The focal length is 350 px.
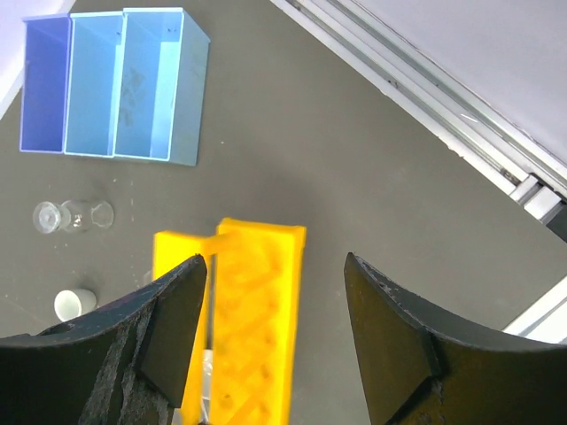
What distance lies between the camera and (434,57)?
0.406m

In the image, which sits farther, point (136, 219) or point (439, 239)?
point (136, 219)

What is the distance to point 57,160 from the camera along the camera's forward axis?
1.699 feet

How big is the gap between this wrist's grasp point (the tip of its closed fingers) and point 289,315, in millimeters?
148

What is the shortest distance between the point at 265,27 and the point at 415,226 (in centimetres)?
30.1

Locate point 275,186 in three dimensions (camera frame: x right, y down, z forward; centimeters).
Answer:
(-0.9, -3.6, 43.0)

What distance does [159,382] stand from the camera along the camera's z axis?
0.092m

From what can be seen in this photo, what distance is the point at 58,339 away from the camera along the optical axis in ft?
0.205

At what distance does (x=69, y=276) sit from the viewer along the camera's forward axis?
51.7 centimetres

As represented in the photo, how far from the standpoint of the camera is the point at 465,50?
1.116ft

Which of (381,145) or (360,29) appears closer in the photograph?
(381,145)

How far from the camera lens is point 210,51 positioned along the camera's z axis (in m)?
0.448

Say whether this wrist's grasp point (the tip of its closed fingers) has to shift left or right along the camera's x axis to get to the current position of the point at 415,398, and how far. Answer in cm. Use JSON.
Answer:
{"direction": "right", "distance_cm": 3.2}

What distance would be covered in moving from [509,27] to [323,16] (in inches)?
8.81

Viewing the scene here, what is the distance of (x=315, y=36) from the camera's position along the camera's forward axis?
41.3cm

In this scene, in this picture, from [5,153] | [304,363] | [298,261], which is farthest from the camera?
[5,153]

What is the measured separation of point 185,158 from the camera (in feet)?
1.392

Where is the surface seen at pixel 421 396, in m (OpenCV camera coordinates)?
(0.028, 0.037, 0.070)

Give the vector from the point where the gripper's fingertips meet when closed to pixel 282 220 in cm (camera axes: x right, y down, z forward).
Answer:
(0.2, -1.3, 28.0)

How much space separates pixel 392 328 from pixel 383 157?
13.17 inches

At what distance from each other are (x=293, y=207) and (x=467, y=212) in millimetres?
194

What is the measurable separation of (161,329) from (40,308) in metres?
0.571

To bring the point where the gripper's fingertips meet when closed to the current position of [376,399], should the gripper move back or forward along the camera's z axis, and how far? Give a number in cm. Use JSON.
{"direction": "back", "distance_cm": 4.9}

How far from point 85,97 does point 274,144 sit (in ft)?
0.821

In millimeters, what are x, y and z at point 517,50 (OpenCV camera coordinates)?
(194, -136, 284)

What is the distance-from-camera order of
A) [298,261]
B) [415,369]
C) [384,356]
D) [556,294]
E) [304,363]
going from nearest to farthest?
1. [415,369]
2. [384,356]
3. [298,261]
4. [556,294]
5. [304,363]

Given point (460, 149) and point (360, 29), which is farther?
point (360, 29)
